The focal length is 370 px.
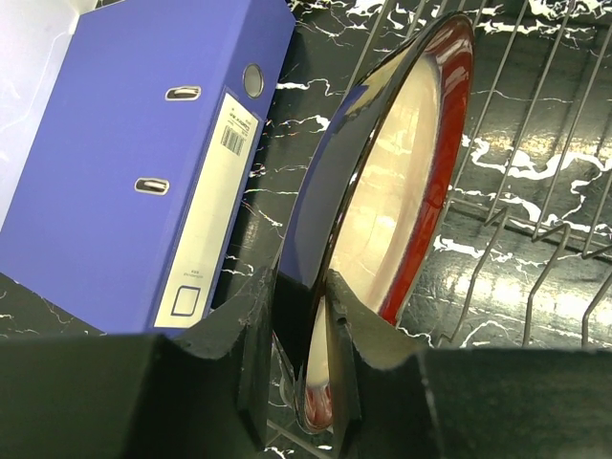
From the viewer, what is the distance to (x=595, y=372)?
0.108 ft

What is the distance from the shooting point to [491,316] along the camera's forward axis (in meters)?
0.267

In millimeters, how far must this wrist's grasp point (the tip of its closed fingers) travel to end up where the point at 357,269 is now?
67

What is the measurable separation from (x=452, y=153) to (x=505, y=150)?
84 millimetres

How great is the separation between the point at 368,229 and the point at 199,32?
0.230m

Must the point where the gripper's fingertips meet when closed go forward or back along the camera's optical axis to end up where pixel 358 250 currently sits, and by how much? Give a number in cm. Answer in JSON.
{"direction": "forward", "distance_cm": 5.7}

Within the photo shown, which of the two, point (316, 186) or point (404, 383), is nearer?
point (404, 383)

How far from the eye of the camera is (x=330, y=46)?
1.155ft

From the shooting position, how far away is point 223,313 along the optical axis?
99mm

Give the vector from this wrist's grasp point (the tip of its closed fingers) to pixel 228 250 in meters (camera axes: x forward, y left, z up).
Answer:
(0.190, 0.070, 0.004)

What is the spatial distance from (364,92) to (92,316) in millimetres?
269

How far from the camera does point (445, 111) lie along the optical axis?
8.04 inches

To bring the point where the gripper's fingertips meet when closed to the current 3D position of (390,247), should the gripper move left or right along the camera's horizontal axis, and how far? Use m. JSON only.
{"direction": "right", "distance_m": 0.054}

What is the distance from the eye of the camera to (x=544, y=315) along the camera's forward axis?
25.8 cm

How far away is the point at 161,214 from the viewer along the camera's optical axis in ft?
0.912

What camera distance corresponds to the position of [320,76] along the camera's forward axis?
0.348 meters

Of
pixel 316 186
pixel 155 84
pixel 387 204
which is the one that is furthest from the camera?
pixel 155 84

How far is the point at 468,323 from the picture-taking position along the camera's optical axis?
271 millimetres

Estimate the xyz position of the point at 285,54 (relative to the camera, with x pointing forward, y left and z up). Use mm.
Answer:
(364, 22, 175)

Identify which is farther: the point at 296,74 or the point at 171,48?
the point at 296,74

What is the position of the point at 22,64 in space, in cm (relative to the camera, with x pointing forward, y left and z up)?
(40.4, 31.2, 18.5)

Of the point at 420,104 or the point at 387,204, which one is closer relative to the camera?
the point at 420,104

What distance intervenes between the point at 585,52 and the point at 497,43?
0.063 m

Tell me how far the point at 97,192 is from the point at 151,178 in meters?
0.070

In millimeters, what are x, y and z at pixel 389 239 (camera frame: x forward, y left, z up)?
(231, -51, -4)

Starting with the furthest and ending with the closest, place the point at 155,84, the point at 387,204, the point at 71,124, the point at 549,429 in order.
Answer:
the point at 71,124, the point at 155,84, the point at 387,204, the point at 549,429

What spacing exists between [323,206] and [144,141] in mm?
244
